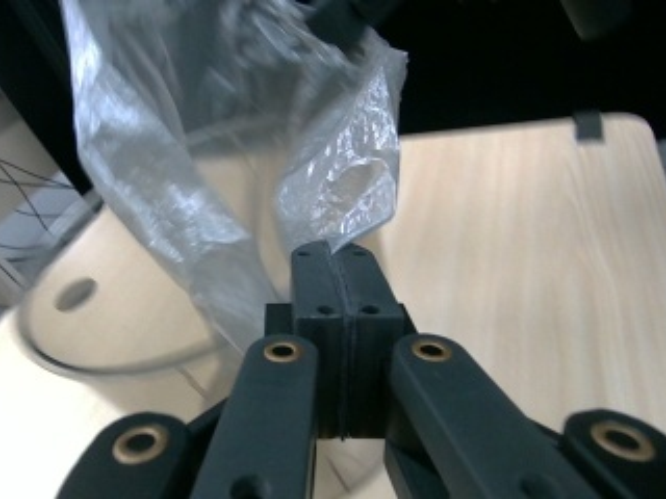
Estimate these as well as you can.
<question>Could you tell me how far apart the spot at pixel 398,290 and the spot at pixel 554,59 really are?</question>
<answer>approx. 81.8 cm</answer>
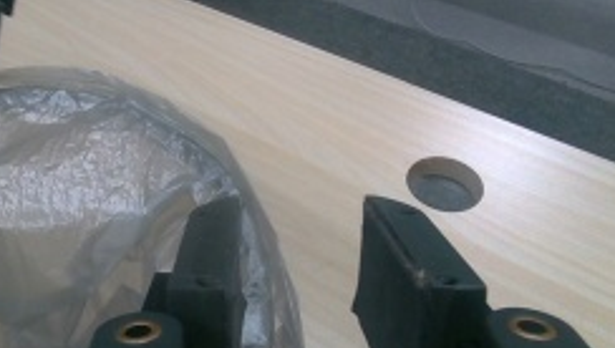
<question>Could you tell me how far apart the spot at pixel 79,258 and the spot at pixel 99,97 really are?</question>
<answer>approx. 5.2 cm</answer>
